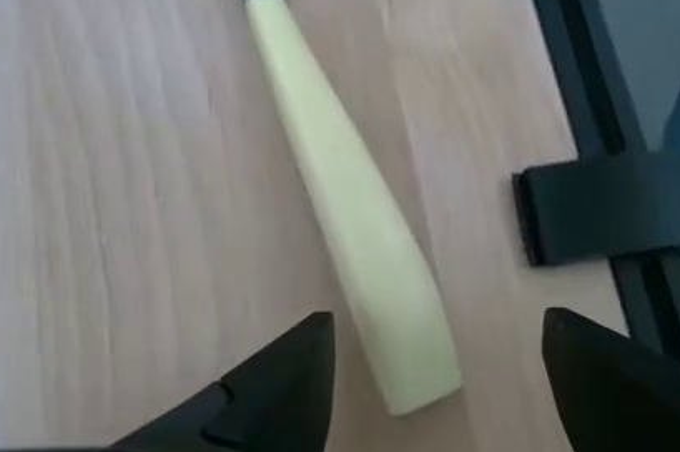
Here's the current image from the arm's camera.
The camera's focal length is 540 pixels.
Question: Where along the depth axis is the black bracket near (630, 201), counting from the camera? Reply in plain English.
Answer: It's about 13.5 cm away.

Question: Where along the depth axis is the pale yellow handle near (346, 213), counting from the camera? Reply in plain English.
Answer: It's about 12.8 cm away.

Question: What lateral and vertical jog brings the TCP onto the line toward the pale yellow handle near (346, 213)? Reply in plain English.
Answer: Go 1.9 cm left and 1.6 cm up.

